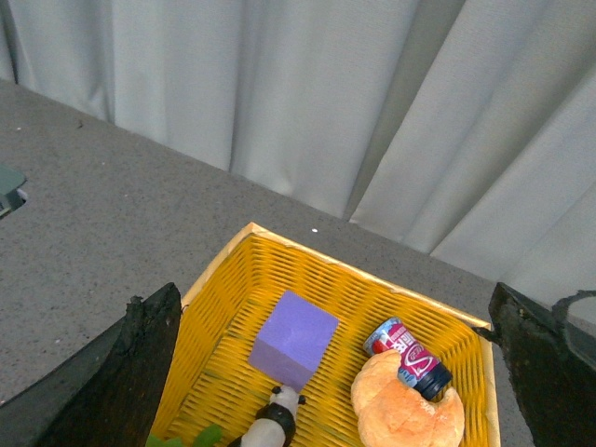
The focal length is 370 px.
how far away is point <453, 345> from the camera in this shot 15.4 inches
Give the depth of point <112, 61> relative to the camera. 20.8 inches
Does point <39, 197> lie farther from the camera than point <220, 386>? yes
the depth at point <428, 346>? 15.8 inches
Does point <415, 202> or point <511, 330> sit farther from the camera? point <415, 202>
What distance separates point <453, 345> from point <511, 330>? 13.2 inches
